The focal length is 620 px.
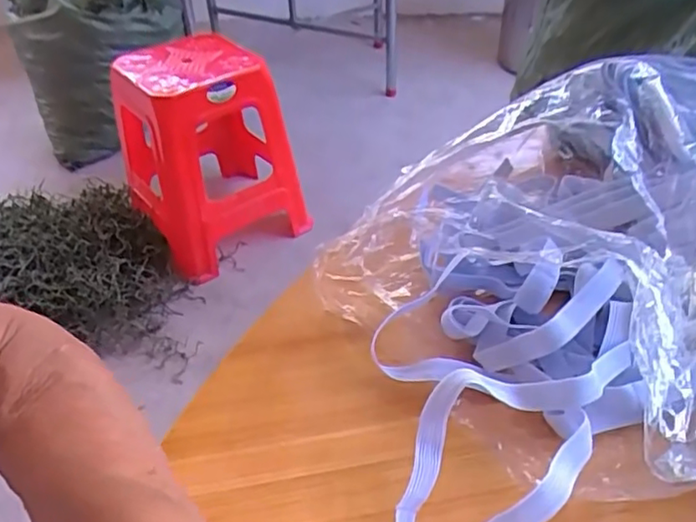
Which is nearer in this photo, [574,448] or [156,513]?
[156,513]

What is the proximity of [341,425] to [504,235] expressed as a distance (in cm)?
13.1

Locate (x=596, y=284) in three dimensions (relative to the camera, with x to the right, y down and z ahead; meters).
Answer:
(0.120, 0.011, 0.302)

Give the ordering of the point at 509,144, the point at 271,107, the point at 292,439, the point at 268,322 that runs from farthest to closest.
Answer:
the point at 271,107 > the point at 509,144 > the point at 268,322 > the point at 292,439

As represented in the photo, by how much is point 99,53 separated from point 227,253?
0.774m

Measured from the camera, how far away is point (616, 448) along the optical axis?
0.282 m

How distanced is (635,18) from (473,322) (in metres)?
0.431

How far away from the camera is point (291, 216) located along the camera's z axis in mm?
1667

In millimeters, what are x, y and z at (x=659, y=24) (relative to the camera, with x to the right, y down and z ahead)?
(300, -228, 599)

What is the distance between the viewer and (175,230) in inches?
59.56

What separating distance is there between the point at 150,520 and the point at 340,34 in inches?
87.17

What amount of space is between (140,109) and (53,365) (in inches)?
49.96

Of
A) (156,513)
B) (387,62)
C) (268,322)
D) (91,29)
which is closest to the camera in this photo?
(156,513)

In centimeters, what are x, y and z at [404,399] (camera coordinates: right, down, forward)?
(2.8, 6.9, 31.0)

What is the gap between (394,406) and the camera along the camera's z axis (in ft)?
1.013

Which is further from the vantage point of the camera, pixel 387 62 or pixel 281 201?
pixel 387 62

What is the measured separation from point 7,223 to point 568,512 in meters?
1.554

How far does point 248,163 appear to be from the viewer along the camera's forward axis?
1840mm

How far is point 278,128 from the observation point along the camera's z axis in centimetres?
165.8

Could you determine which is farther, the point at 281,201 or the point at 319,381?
the point at 281,201

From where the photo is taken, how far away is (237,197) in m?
1.618

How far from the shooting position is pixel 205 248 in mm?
1514

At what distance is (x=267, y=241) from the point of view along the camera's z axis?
1626 millimetres
